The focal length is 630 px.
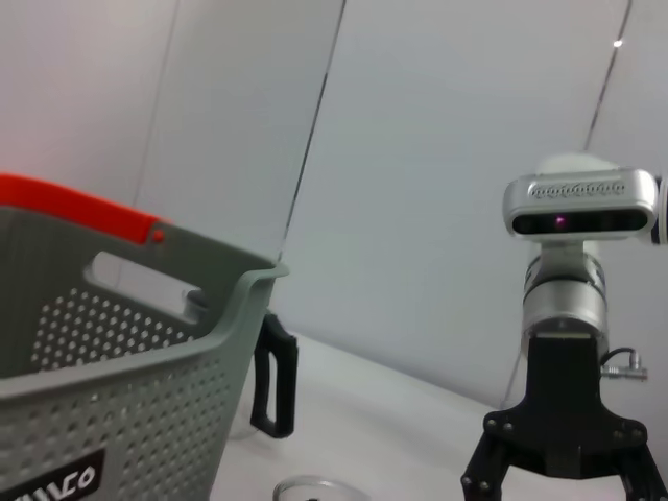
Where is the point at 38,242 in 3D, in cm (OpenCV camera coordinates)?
(-22.0, -0.9, 48.8)

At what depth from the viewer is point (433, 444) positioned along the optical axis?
0.706 metres

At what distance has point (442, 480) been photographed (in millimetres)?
618

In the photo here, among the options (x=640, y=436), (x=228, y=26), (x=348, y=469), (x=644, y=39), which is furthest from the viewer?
(x=644, y=39)

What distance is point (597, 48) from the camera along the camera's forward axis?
87.0 cm

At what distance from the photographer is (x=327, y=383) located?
31.83 inches

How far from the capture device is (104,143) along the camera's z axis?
589 mm

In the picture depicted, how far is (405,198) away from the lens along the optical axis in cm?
96.1

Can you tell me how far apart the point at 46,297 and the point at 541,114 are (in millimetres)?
693

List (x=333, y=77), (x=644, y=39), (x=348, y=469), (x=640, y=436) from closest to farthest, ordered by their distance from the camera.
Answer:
(x=640, y=436)
(x=348, y=469)
(x=644, y=39)
(x=333, y=77)

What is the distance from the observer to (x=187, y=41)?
25.91 inches

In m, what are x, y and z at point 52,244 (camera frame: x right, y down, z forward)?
(-0.209, -0.008, 0.488)

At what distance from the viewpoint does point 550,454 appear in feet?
1.268

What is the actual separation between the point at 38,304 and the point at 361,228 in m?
0.571

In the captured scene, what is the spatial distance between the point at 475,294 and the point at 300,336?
0.278m

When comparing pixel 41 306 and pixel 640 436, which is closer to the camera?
pixel 640 436

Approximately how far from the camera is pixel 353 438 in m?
0.659

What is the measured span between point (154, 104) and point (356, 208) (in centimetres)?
41.8

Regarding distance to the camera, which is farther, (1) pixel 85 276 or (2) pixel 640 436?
(1) pixel 85 276

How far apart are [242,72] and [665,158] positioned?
56.1 cm

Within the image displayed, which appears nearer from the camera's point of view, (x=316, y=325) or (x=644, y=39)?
(x=644, y=39)

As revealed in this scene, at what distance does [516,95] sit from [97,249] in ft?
2.131

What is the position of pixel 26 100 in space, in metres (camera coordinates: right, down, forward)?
(-0.234, -0.120, 0.500)
